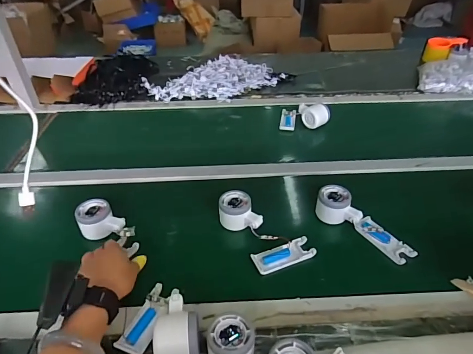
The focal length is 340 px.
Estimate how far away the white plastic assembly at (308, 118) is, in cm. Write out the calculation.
Edge pixels: (280, 119), (330, 115)
True size ≈ 13.8 cm
Apparent size = √((330 − 280)² + (119 − 115)²) = 50 px
Depth = focal length × true size / apparent size = 340 × 13.8 / 50 = 93.8 cm
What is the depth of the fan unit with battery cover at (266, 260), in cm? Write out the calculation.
Edge pixels: (230, 190), (290, 265)
True size ≈ 17.0 cm
Apparent size = √((290 − 230)² + (265 − 190)²) = 96 px
Depth = focal length × true size / apparent size = 340 × 17.0 / 96 = 60.2 cm
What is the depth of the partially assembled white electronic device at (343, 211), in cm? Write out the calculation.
Edge pixels: (321, 188), (405, 263)
True size ≈ 20.6 cm
Apparent size = √((405 − 321)² + (263 − 188)²) = 113 px
Depth = focal length × true size / apparent size = 340 × 20.6 / 113 = 62.0 cm
